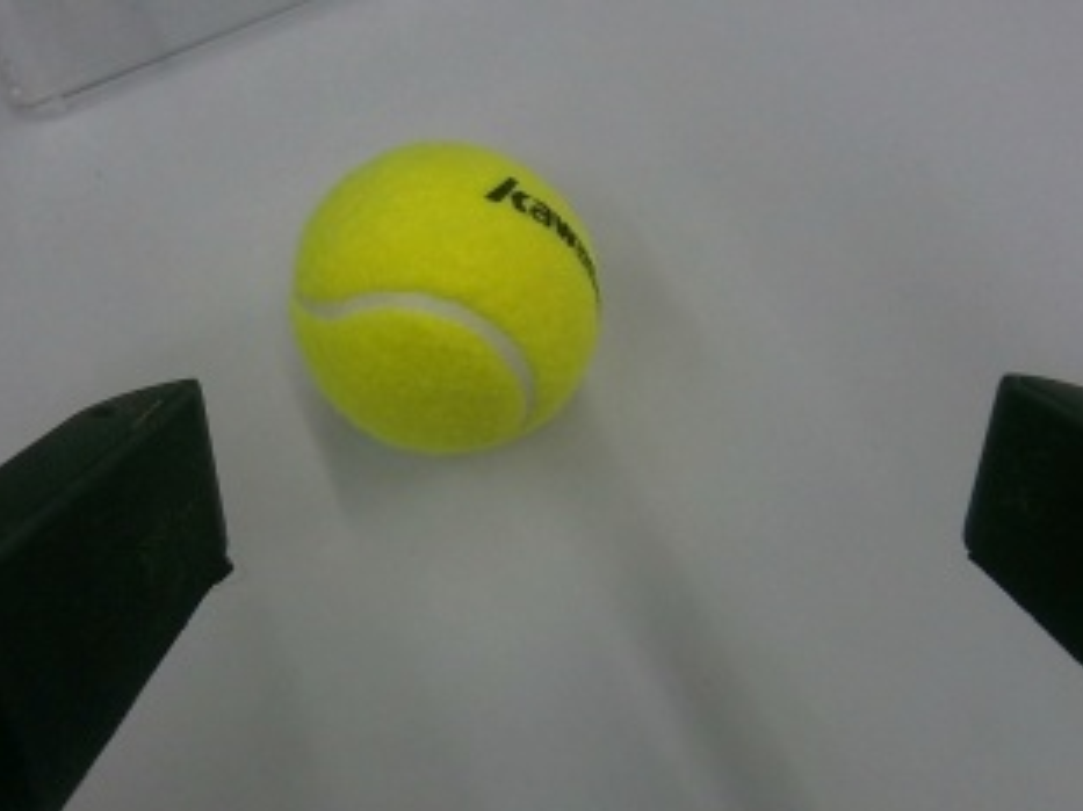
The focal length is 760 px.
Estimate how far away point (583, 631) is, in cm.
17.4
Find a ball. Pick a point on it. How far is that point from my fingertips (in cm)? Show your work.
Where the fingertips would meet: at (597, 475), depth ≈ 11.2 cm
Ball: at (443, 294), depth ≈ 13.5 cm
Forward = object depth - fingertip depth = 13.5 - 11.2 = 2.3 cm
Right of the fingertips ≈ -2.6 cm
Down from the fingertips ≈ -3.1 cm
Straight-line distance = √(forward² + right² + down²) = √(2.3² + (-2.6)² + (-3.1)²) = 4.7 cm
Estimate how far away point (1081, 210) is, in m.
0.21
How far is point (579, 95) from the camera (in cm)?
22.8
